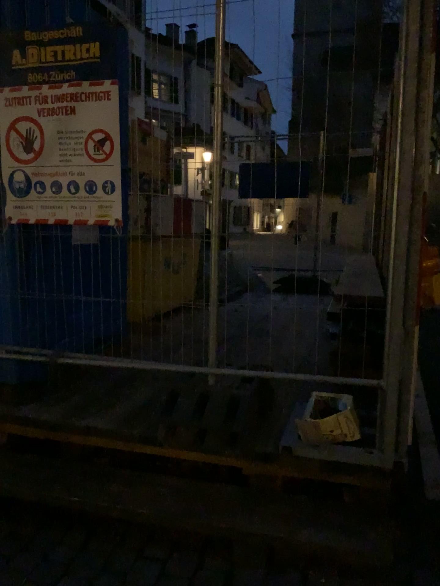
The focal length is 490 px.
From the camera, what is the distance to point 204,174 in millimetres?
2053

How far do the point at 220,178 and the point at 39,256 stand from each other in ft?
3.22

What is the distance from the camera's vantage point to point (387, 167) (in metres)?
1.82

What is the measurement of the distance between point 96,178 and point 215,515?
1497 mm

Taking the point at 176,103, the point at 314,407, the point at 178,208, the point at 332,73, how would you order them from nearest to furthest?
1. the point at 332,73
2. the point at 176,103
3. the point at 314,407
4. the point at 178,208

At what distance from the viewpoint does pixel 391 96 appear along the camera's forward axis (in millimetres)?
1791

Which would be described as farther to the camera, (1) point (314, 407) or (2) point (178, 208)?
(2) point (178, 208)

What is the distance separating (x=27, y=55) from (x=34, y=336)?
1.31 metres

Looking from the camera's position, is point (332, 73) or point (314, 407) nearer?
point (332, 73)

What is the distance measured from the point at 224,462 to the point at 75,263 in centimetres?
112

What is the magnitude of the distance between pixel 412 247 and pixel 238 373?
0.87 meters

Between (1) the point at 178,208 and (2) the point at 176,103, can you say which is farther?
(1) the point at 178,208

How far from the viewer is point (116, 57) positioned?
206cm

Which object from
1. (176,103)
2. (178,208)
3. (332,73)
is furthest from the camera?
(178,208)

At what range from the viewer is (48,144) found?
2203mm

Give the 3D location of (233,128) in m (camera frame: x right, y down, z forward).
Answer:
(0.06, -0.65, 2.00)

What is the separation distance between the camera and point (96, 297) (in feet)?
7.45

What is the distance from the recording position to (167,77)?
204 centimetres

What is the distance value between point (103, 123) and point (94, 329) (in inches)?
36.9

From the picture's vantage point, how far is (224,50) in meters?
1.94

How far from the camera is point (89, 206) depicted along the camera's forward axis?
220 centimetres

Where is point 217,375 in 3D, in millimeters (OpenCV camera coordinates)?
(-6, 389, 2131)

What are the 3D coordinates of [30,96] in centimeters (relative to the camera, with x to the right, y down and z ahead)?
(-85, -86, 219)
